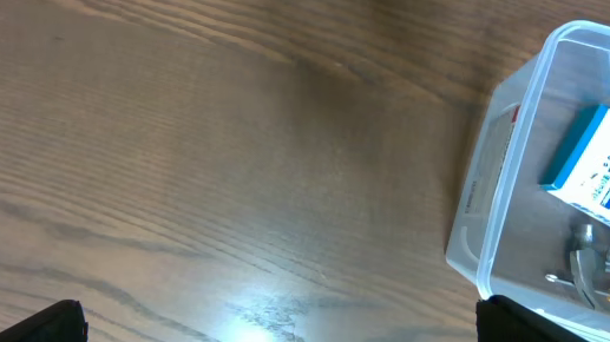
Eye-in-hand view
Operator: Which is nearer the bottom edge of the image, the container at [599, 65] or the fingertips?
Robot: The fingertips are closer to the bottom edge than the container at [599, 65].
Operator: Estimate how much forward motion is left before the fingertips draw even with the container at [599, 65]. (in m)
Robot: Still 0.203 m.
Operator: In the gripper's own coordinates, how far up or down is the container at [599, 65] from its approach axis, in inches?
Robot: Go 1.1 in up.
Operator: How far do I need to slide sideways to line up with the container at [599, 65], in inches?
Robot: Just about 8.4 in to the right.
